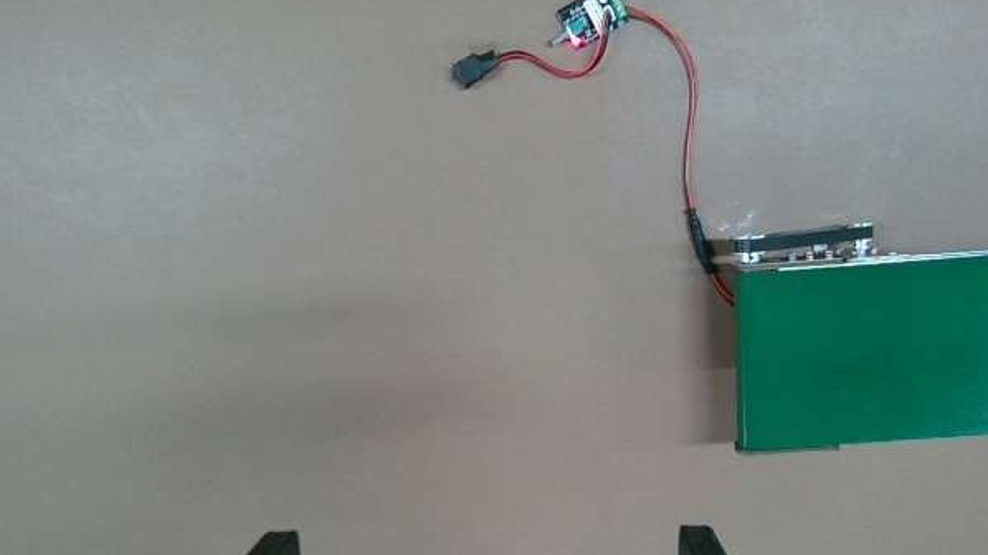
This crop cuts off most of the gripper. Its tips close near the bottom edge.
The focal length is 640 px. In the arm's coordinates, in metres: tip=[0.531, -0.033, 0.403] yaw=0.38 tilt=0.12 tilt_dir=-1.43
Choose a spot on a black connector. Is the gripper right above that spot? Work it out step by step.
Black connector: pixel (471, 70)
Going straight down, the gripper lands at: (535, 276)
Gap right in the picture ≈ -0.048 m
Gap up in the picture ≈ 0.173 m
Picture right, in the arm's axes = (cos(yaw), sin(yaw)) = (cos(0.38), sin(0.38)) = (0.929, 0.371)
Picture up, in the arm's axes = (-sin(yaw), cos(yaw)) = (-0.371, 0.929)
Move = gap right × picture right + gap up × picture up = -0.048 × (0.929, 0.371) + 0.173 × (-0.371, 0.929) = (-0.109, 0.143) m
Target = tip + move = (0.531, -0.033) + (-0.109, 0.143) = (0.422, 0.110) m
Length of the move = √((-0.109)² + 0.143²) = 0.180 m
Lined up (within 0.02 m)? 0.180 ≥ 0.02, so no
